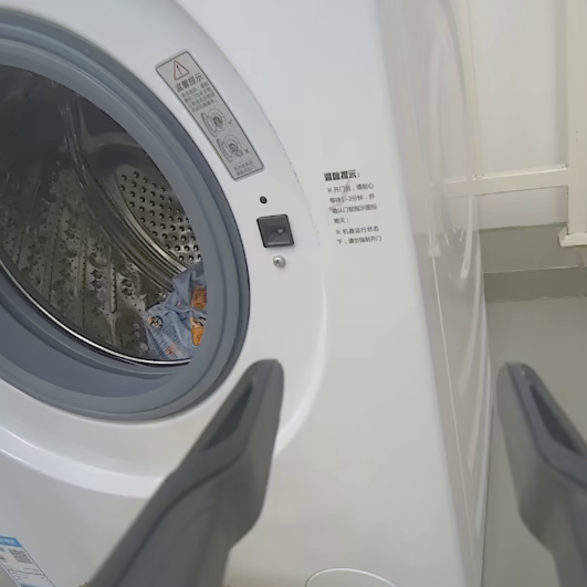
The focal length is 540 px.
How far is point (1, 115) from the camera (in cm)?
51.4
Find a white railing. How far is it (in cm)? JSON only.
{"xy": [578, 171], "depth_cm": 105.6}
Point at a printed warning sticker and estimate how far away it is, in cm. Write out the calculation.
Pixel: (180, 72)
Edges: (172, 59), (252, 174)
Size in pixels = sqrt((252 - 172)**2 + (174 - 59)**2) = 140 px
Physical size ~ 8.0 cm
Depth = focal length * physical size / size in pixels = 540 * 8.0 / 140 = 30.9 cm
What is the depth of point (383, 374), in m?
0.369
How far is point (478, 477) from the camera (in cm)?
57.1
